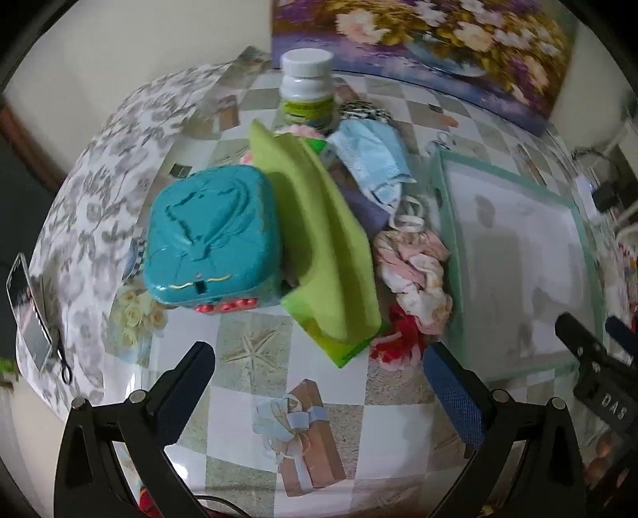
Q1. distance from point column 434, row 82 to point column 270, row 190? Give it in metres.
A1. Estimated: 0.420 metres.

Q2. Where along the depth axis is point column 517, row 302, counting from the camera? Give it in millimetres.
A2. Maybe 205 millimetres.

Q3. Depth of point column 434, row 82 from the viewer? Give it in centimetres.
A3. It's about 30.5 centimetres away.

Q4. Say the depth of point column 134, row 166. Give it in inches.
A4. Estimated at 9.3 inches.

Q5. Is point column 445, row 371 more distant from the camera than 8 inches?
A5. No

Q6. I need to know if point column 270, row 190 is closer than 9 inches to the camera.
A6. Yes

